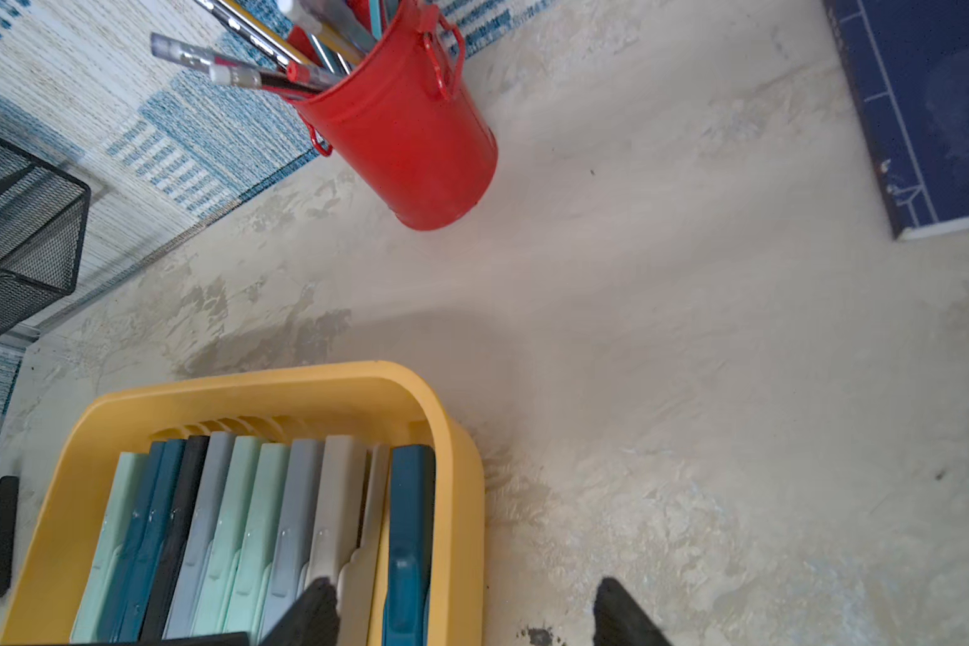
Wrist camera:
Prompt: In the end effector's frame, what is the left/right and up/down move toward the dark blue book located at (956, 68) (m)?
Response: right 0.21 meters, up 0.12 meters

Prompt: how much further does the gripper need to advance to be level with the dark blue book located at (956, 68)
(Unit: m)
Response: 0.16 meters

